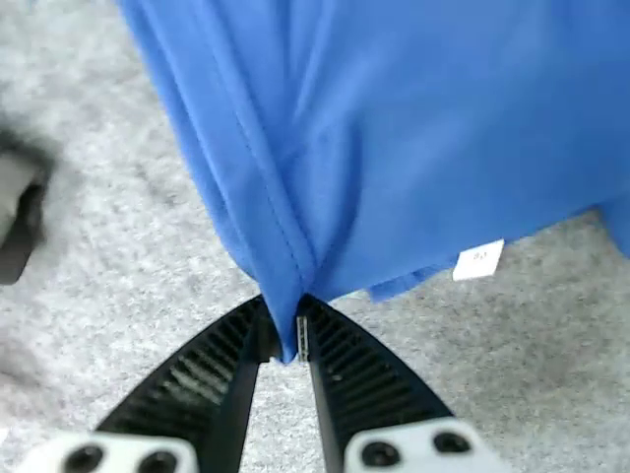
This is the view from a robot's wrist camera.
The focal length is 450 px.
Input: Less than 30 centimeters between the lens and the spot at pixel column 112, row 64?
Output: Yes
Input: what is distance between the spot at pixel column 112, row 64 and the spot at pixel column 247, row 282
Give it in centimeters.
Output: I get 8.5 centimeters.
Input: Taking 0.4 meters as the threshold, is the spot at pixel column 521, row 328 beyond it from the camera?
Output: No
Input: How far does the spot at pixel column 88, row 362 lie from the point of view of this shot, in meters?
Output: I'd estimate 0.183 meters.
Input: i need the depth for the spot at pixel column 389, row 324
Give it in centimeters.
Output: The camera is 17.4 centimeters from the spot at pixel column 389, row 324.
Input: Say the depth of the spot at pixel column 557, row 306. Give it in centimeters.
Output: Its depth is about 17.0 centimeters.
